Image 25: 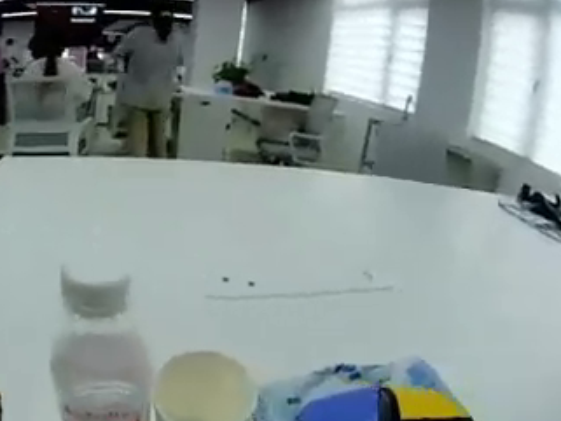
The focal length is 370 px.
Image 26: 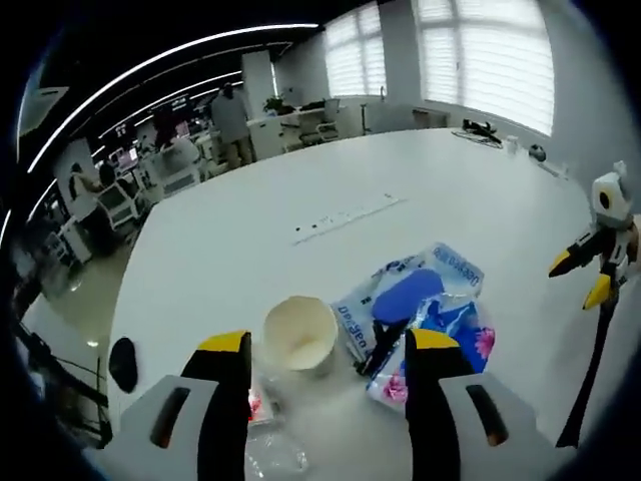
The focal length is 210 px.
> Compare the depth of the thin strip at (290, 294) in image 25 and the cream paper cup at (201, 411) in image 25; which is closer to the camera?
Pretty sure it's the cream paper cup.
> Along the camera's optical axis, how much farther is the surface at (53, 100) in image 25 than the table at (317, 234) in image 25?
Roughly 1.139 metres.
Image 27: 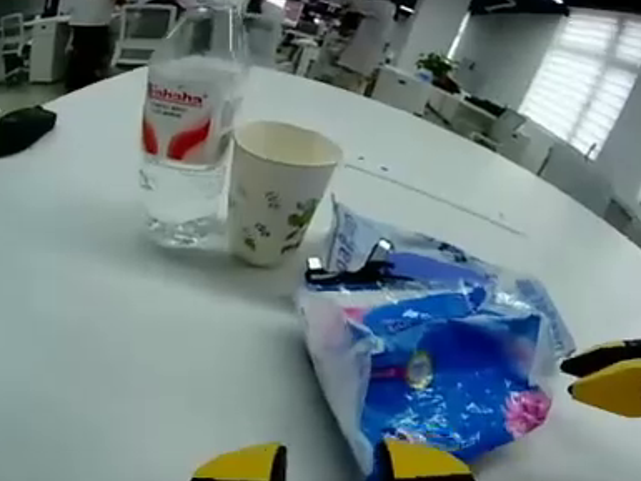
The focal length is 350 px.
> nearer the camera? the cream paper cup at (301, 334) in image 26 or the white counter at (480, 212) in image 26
The cream paper cup is in front.
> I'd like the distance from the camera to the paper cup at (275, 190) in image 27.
It's about 0.191 metres away.
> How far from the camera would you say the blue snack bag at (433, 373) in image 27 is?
0.159 metres, roughly.
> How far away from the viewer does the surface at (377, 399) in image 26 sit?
Its depth is about 0.152 metres.
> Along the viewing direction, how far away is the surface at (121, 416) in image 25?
About 0.155 metres from the camera.
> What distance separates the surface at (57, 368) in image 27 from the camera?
Around 0.129 metres.
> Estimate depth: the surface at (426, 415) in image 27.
About 0.142 metres.
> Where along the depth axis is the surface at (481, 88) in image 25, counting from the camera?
That's 2.524 metres.
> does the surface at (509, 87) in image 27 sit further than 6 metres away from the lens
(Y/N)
N
